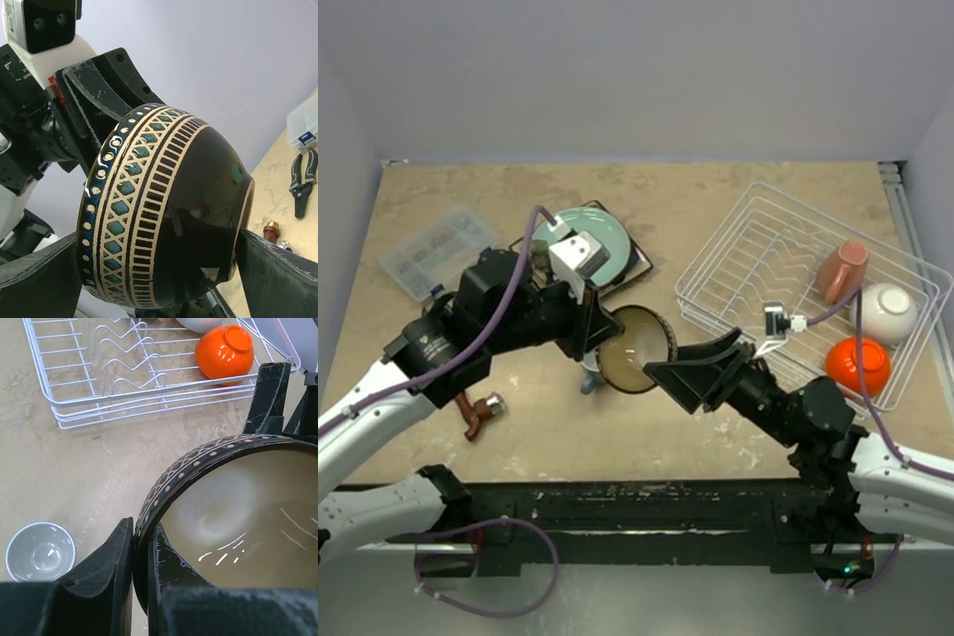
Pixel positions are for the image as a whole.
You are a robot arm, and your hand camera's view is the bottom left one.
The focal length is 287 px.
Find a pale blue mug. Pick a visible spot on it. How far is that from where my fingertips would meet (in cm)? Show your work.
Where the fingertips would meet: at (143, 525), depth: about 14.8 cm
Pale blue mug: at (39, 551), depth: about 32.8 cm
Forward = object depth - fingertip depth = 32.8 - 14.8 = 18.0 cm
Right of the fingertips: about -12.8 cm
Down from the fingertips: about 6.0 cm
Distance = sqrt(forward^2 + right^2 + down^2) = sqrt(18.0^2 + (-12.8)^2 + 6.0^2) = 22.9 cm
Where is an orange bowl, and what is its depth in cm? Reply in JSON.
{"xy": [224, 352], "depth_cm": 47.8}
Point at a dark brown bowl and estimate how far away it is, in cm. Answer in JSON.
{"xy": [258, 511], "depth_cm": 16.8}
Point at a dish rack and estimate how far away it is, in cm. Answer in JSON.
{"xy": [71, 385], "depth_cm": 46.2}
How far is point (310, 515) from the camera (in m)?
0.153
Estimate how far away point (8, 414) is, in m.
0.419
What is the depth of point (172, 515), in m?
0.162
